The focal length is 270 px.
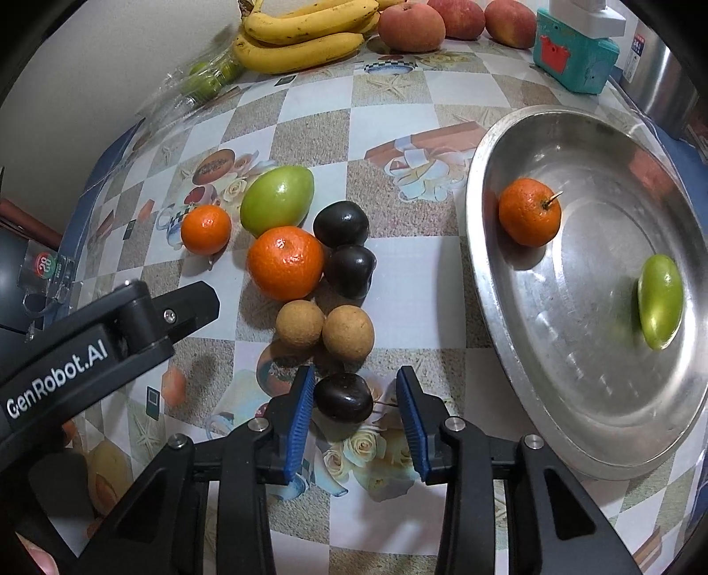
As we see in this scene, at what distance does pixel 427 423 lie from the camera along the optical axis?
77 mm

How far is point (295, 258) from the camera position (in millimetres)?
127

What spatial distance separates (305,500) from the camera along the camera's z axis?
0.124 meters

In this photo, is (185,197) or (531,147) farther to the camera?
(185,197)

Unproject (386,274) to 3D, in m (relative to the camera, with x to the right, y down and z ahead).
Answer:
(0.018, -0.016, 0.145)

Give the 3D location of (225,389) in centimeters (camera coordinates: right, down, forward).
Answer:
(-8.0, 5.4, 15.2)

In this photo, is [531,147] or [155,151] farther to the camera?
[155,151]

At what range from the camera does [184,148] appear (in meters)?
0.232

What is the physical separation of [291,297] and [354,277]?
3.3cm

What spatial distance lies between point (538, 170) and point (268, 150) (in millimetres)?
204

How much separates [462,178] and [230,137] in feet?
0.709

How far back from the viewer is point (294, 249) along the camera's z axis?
0.418ft

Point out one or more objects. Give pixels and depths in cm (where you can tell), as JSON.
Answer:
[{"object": "small green fruit", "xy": [660, 300]}, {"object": "smaller tangerine", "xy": [206, 230], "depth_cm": 15.3}, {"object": "short stem", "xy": [548, 203], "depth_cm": 10.1}, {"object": "large tangerine", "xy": [285, 261], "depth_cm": 12.5}]

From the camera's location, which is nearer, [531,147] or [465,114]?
[531,147]

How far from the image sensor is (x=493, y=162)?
11.5cm

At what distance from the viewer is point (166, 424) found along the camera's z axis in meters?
0.156

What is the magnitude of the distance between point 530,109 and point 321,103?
0.170 metres

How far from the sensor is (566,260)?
12.1 cm
